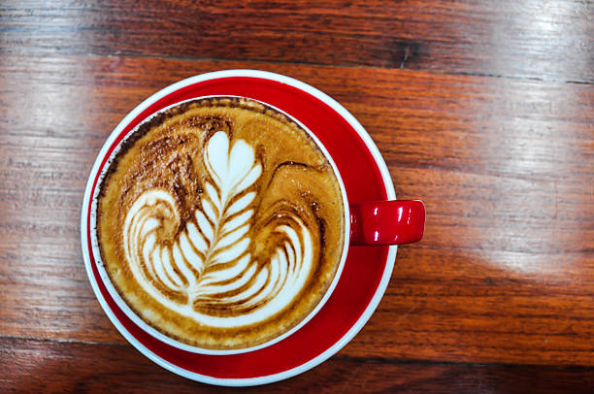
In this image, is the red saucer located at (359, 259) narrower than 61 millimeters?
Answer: no
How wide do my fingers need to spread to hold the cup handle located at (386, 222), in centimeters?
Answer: Best guess: 1.8 centimeters.
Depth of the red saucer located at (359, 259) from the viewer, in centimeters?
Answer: The red saucer located at (359, 259) sits about 30.1 centimeters away.
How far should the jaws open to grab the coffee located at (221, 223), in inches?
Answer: That'd be about 4.0 inches.
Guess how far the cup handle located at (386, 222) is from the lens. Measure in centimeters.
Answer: Depth: 26.3 centimeters.
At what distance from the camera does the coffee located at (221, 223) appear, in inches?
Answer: Roughly 10.0 inches from the viewpoint.
